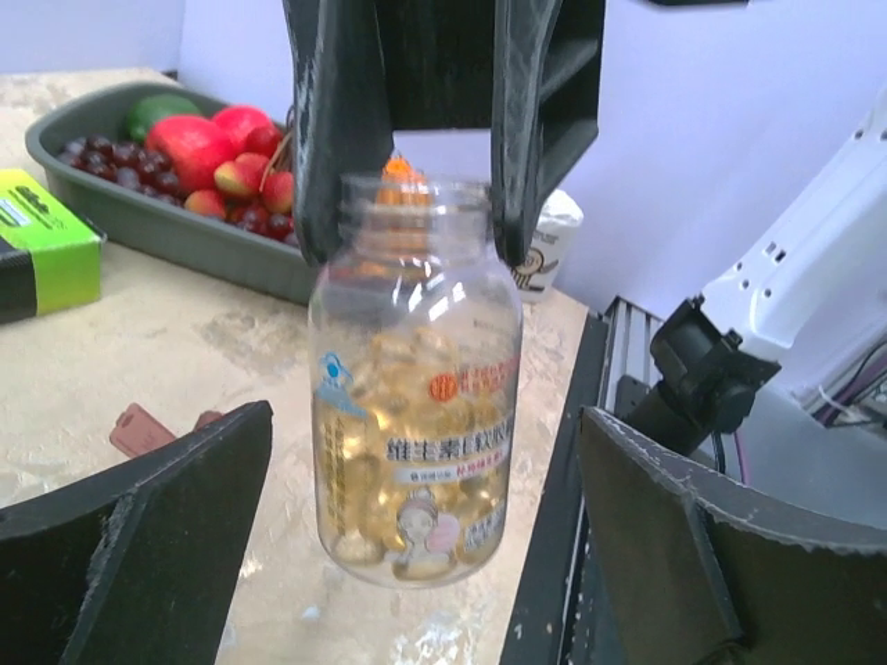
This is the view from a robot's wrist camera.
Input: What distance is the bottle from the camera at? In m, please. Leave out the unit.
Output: 0.109
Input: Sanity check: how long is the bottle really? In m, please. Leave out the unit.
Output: 0.091
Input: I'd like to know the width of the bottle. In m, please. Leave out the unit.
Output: 0.046
